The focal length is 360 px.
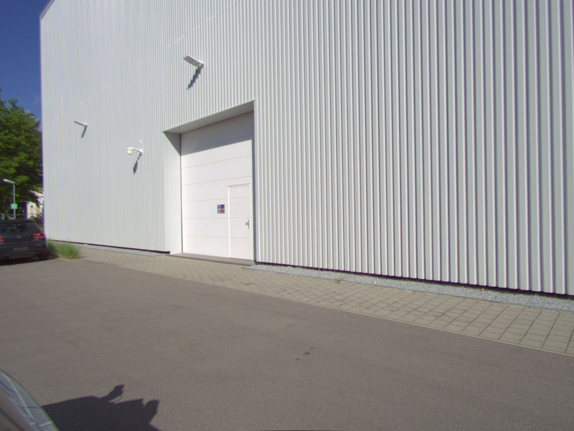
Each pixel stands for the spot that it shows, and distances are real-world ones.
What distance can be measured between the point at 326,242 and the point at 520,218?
12.4 ft

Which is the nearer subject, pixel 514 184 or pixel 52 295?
pixel 514 184

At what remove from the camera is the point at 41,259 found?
1286 cm

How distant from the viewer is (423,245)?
21.1ft

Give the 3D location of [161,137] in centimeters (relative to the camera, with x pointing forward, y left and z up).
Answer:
(1311, 451, 274)

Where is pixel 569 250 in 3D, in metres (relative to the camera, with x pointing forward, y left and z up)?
(4.93, -4.02, -0.48)

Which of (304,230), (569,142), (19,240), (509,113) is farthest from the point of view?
(19,240)

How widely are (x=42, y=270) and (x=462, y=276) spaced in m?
11.1

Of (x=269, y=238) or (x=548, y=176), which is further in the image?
(x=269, y=238)

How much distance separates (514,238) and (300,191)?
453 cm

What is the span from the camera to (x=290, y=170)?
28.5ft

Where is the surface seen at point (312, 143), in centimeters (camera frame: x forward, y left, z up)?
(820, -59, 161)

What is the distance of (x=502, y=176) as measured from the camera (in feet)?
18.1

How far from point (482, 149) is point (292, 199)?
4296mm

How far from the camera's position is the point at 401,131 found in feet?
22.1

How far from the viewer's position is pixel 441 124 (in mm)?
6212

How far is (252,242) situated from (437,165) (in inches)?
238

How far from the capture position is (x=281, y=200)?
892 cm

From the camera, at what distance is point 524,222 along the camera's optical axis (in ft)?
17.6

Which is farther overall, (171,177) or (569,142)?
(171,177)

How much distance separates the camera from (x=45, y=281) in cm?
892

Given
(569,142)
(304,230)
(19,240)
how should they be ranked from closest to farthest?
(569,142), (304,230), (19,240)

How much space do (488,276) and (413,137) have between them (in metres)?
2.66
